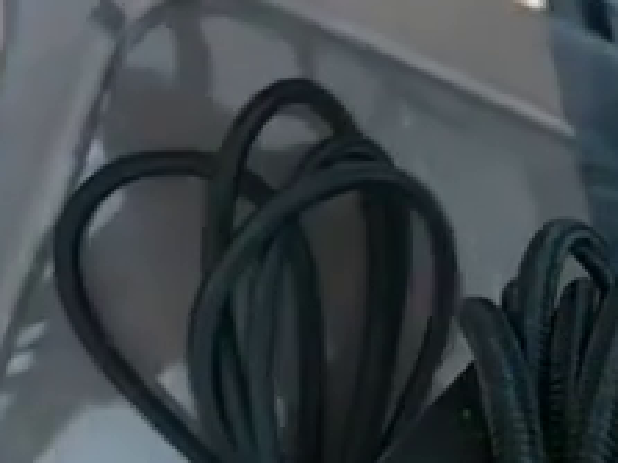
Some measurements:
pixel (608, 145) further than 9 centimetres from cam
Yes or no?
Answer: yes
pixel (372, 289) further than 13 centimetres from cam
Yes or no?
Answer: yes
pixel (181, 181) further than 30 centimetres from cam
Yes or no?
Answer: no
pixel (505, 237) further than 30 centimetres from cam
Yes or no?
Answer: no
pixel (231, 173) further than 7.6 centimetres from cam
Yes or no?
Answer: yes
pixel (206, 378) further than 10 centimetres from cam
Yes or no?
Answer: yes
